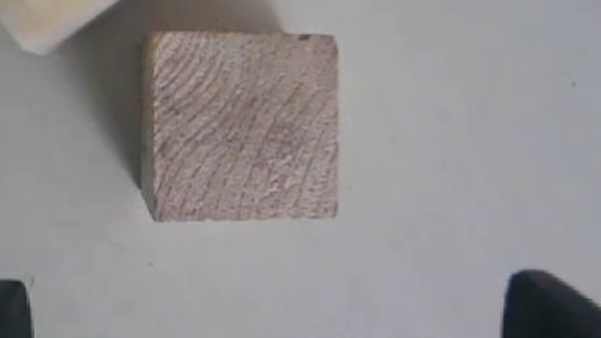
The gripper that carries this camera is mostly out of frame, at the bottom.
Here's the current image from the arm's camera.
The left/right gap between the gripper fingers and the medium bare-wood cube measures 0.5 cm left.
